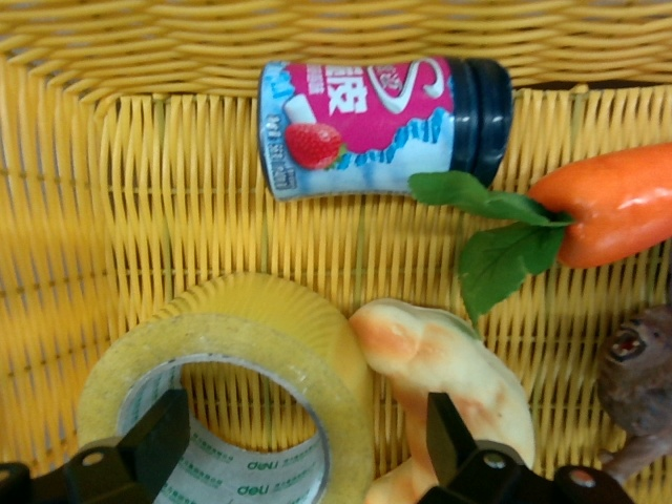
(1) how far to the tape seen at (265, 324) from the fingertips
I need it in inches. Just the number.
Solution: 1.8
(2) how far to the yellow basket seen at (137, 198) from the fingertips
I need it in inches. Just the number.
Solution: 4.7
